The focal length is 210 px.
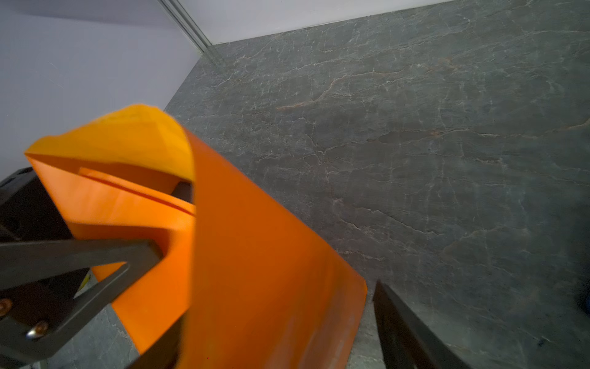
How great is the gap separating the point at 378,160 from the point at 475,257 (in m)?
0.12

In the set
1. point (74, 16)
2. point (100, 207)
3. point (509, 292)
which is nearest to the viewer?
point (100, 207)

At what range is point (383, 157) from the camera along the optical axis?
0.23 meters

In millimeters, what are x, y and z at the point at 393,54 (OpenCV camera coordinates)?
(134, -163, 292)

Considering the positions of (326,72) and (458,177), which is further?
(326,72)

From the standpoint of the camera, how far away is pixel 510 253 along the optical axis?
6.19 inches

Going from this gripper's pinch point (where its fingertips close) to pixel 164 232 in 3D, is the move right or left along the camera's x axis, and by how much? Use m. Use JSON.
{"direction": "left", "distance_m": 0.078}

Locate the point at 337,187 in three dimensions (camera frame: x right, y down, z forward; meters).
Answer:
(0.046, 0.010, 0.243)

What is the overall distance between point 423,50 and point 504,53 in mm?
82

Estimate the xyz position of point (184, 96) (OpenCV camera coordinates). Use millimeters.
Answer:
(-303, -202, 547)

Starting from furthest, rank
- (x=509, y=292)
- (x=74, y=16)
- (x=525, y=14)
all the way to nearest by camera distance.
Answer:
(x=74, y=16)
(x=525, y=14)
(x=509, y=292)

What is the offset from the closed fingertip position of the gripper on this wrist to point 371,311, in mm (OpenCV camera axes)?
(64, 58, 86)

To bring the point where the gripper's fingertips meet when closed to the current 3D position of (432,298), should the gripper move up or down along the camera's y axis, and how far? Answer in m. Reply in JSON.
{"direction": "down", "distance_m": 0.040}

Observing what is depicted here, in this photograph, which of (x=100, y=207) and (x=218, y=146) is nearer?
(x=100, y=207)

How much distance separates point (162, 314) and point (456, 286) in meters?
0.21

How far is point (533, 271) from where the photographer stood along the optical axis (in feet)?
0.49

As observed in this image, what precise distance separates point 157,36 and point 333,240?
2.242ft

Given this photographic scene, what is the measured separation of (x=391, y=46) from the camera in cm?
30.1

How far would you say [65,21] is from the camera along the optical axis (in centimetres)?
43.7

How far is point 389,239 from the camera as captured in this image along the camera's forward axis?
197 millimetres

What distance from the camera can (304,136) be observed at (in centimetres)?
30.0

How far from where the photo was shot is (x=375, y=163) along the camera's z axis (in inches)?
9.28

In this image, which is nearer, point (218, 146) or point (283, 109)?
point (283, 109)

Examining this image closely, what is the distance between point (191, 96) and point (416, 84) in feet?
1.66

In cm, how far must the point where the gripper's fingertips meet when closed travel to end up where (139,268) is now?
9.4

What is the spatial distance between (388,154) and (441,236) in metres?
0.09

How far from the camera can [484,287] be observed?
0.16m
